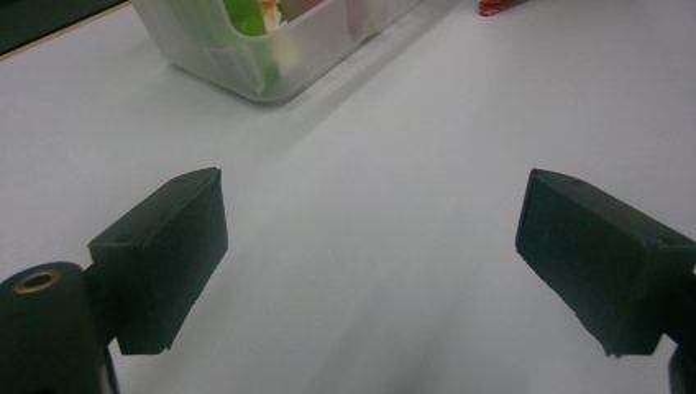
(1) For this image, is the surface at 174,187 less than 5 cm away from the camera? Reply YES or NO.
Solution: NO
(2) Given the surface at 478,27 and the surface at 141,288, return the one farther from the camera.
Solution: It would be the surface at 478,27.
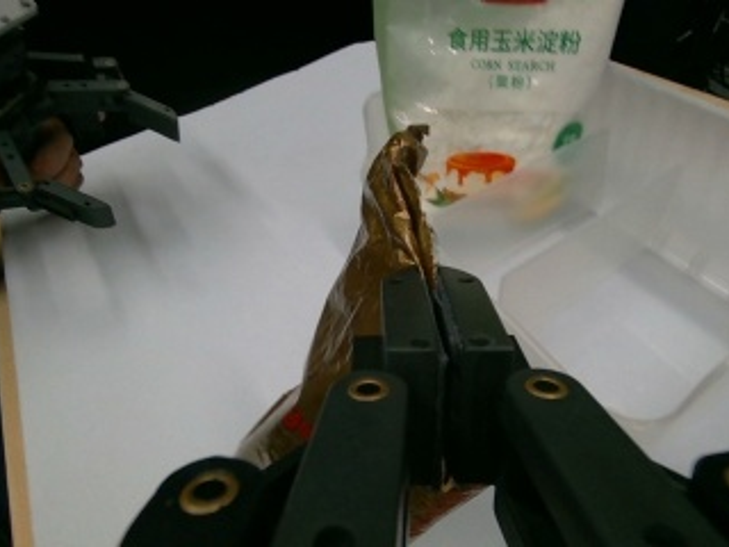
(3) For this image, is the white-and-green pouch at 497,92 less than 50 cm away from the camera? Reply YES or NO.
Solution: YES
(4) Given the surface at 194,422 and the surface at 156,162, return the one farther from the camera.
Solution: It would be the surface at 156,162.
